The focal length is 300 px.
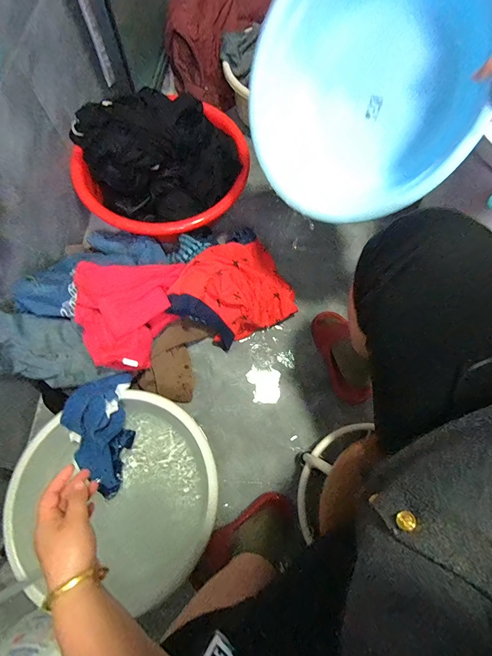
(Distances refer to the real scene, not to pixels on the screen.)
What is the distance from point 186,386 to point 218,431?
14.1 cm

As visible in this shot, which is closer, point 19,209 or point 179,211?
point 19,209

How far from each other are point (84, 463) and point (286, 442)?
0.467m

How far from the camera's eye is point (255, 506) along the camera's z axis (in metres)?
0.641

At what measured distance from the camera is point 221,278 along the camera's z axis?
681mm

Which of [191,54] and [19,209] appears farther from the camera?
[191,54]

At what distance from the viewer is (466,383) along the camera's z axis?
1.355 feet

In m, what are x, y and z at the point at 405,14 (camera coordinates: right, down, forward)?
(0.245, -0.481, 0.456)

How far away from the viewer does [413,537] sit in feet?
0.727

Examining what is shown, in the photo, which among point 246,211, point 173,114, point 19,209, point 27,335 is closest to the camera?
point 27,335

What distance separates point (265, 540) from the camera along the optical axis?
597 mm

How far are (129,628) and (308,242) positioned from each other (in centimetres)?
87.2

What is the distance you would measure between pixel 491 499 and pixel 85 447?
2.307 ft

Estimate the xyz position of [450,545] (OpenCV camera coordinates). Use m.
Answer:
(0.142, 0.151, 0.206)

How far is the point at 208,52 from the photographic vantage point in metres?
1.005

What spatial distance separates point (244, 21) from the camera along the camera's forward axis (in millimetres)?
1069

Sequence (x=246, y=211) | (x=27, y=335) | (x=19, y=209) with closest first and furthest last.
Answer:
1. (x=27, y=335)
2. (x=19, y=209)
3. (x=246, y=211)

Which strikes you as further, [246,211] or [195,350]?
[246,211]

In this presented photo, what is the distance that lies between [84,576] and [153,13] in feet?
6.561

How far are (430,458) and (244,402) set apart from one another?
0.549 meters

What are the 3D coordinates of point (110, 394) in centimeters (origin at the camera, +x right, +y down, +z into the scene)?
(-27.5, 13.4, 60.1)

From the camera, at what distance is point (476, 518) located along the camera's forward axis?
0.658ft

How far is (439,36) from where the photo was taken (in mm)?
443
